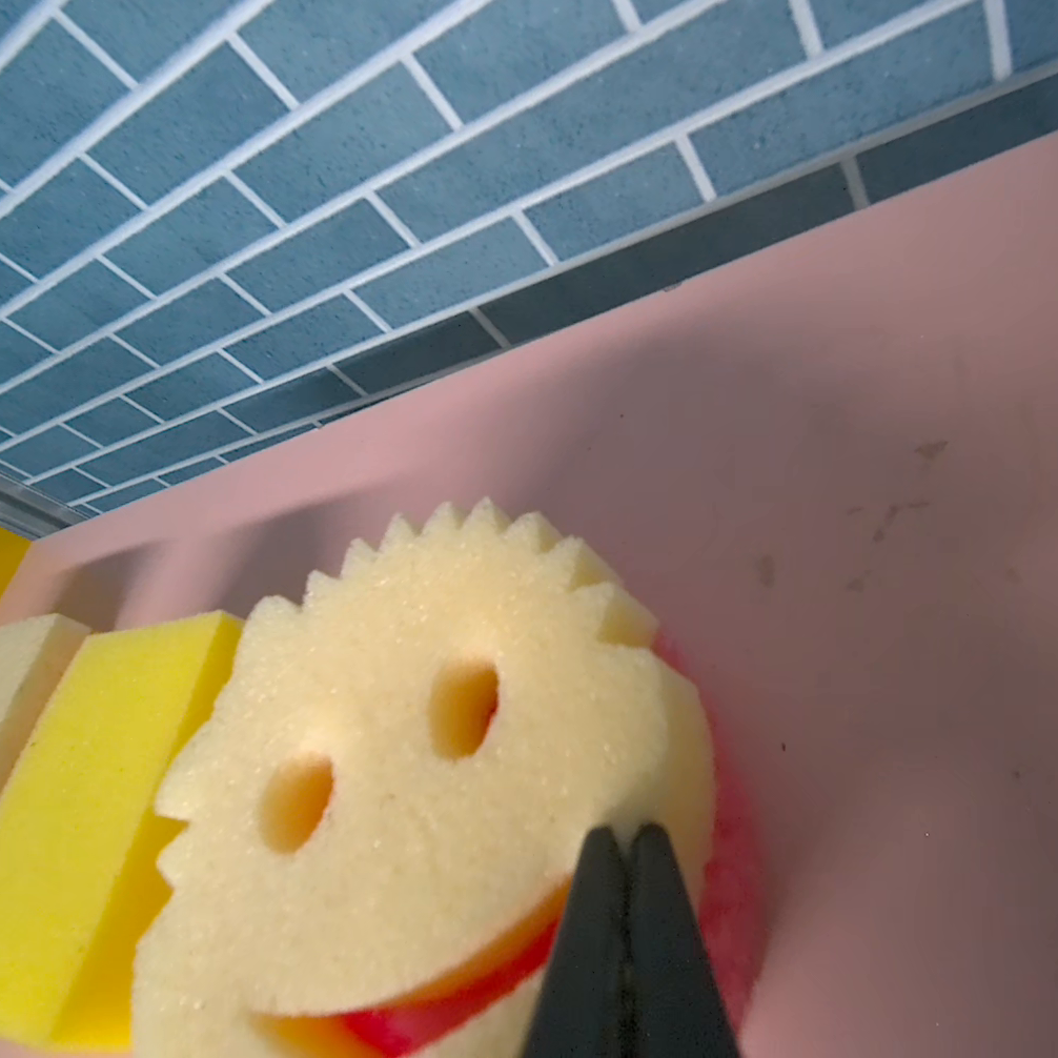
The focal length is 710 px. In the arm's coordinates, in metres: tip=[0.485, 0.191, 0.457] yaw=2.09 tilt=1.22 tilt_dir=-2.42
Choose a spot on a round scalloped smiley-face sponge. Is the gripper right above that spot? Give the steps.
Round scalloped smiley-face sponge: pixel (423, 780)
Where the gripper would land: (610, 862)
Offset right in the picture: about -0.024 m
Offset up in the picture: about 0.010 m
Picture right, in the arm's axes = (cos(yaw), sin(yaw)) = (cos(2.09), sin(2.09)) = (-0.496, 0.868)
Picture up, in the arm's axes = (-sin(yaw), cos(yaw)) = (-0.868, -0.496)
Move = offset right * picture right + offset up * picture up = -0.024 * (-0.496, 0.868) + 0.010 * (-0.868, -0.496) = (0.003, -0.026) m
Goal = tip + move = (0.485, 0.191) + (0.003, -0.026) = (0.488, 0.165) m
Distance to move = sqrt(0.003^2 + (-0.026)^2) = 0.026 m
Lined up (within 0.02 m)? 0.026 >= 0.02, so no
